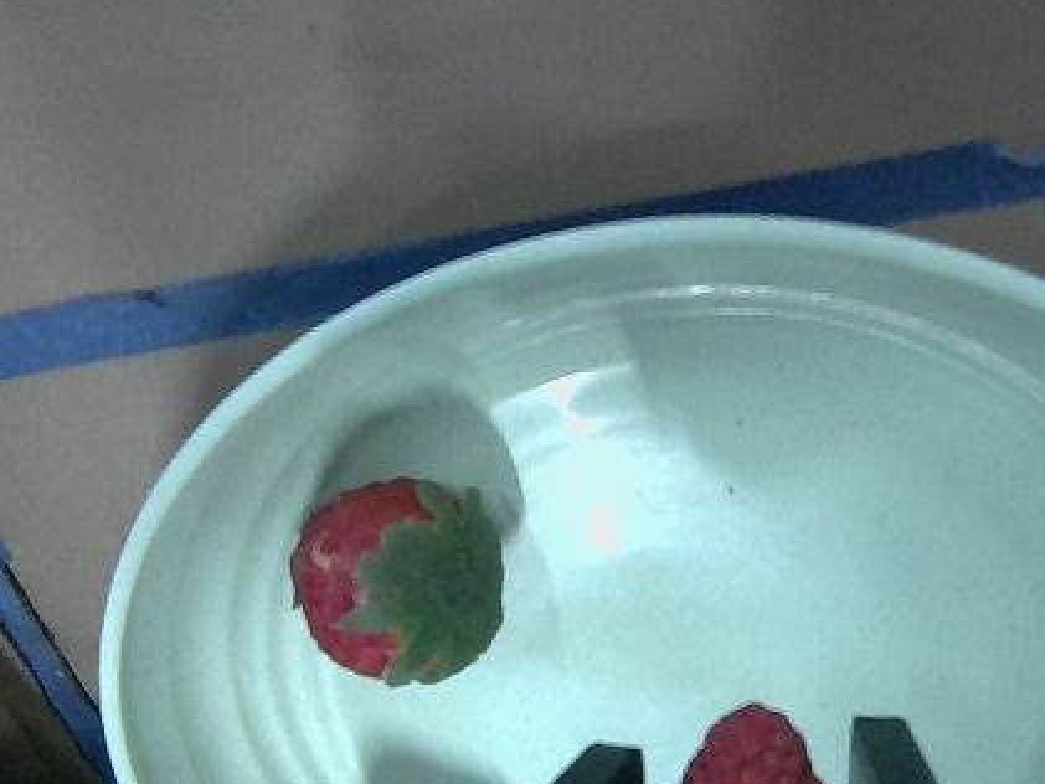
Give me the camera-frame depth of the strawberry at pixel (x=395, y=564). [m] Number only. 0.163
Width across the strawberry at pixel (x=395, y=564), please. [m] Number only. 0.030
